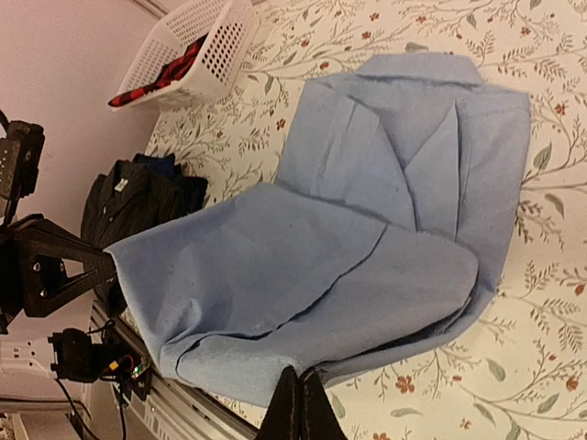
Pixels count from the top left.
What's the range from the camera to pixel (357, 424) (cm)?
25.5 centimetres
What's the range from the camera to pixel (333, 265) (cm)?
26.2 centimetres
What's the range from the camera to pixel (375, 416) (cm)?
24.8 centimetres
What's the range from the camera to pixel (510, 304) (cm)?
21.3 centimetres
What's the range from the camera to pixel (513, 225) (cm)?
22.4 centimetres
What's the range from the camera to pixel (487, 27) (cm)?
27.6 centimetres
